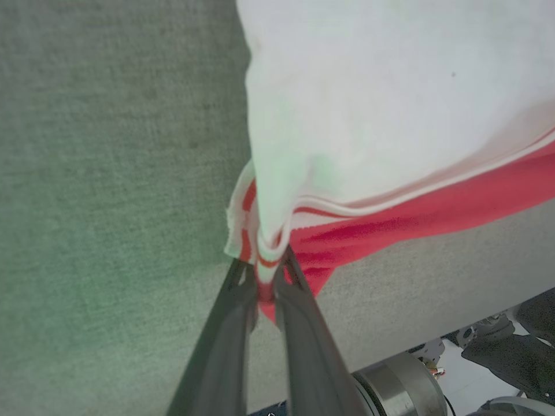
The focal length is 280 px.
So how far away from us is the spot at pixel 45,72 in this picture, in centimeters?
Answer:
6.7 centimeters
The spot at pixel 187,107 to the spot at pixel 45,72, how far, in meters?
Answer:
0.035 meters
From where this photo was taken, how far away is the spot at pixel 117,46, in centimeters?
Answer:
7.1 centimeters
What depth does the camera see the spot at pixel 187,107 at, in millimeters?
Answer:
82 millimeters
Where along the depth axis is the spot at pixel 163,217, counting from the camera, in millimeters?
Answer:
90 millimeters
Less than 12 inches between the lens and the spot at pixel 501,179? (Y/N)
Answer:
Y
